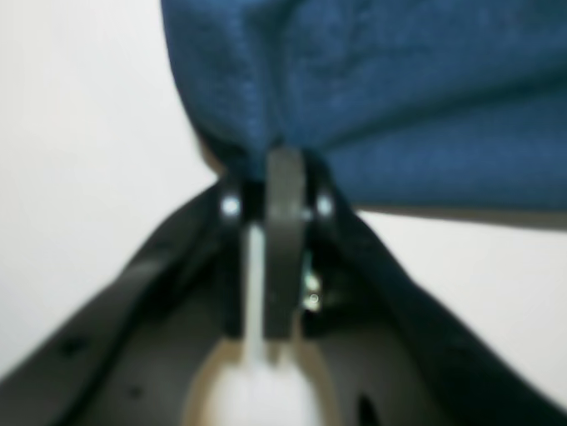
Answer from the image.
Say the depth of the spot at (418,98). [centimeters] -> About 11.2 centimeters
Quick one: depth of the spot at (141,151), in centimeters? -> About 11.5 centimeters
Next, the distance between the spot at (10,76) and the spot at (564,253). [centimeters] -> About 15.4 centimeters
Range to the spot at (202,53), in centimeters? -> About 10.6 centimeters
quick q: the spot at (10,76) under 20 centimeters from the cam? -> Yes
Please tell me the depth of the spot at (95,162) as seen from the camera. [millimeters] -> About 115 millimeters
